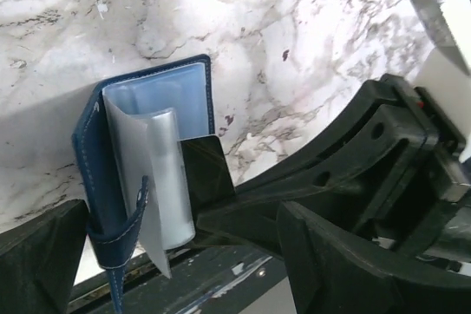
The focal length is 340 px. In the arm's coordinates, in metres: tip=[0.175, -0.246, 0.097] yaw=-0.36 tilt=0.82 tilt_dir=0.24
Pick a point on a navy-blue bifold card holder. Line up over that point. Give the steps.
Navy-blue bifold card holder: at (154, 117)
Spot straight below the gripper: (140, 181)
Offset right in the image ~ 0.016 m
Offset up in the image ~ 0.028 m
Image right, in the arm's axes = (cos(yaw), sin(yaw)) = (cos(-0.36), sin(-0.36)) = (0.936, -0.352)
Image up, in the arm's axes = (-sin(yaw), cos(yaw)) = (0.352, 0.936)
Move = offset right * image right + offset up * image up = 0.016 * (0.936, -0.352) + 0.028 * (0.352, 0.936) = (0.025, 0.021) m
Target = tip + move = (0.175, -0.246) + (0.025, 0.021) = (0.200, -0.225) m
Length of the move = sqrt(0.025**2 + 0.021**2) = 0.033 m
Lined up already (within 0.02 m)? 0.033 >= 0.02, so no
